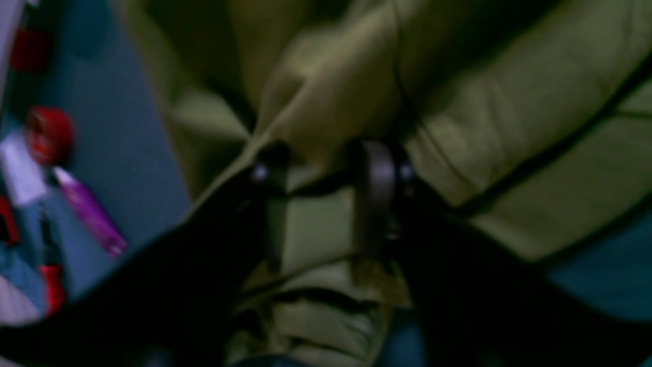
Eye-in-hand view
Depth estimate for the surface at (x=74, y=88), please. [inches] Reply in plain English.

I'd say 9.0 inches.

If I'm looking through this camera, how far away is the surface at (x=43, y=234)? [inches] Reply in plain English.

I'd estimate 10.8 inches.

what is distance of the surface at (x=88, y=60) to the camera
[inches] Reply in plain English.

Somewhere near 8.5 inches.

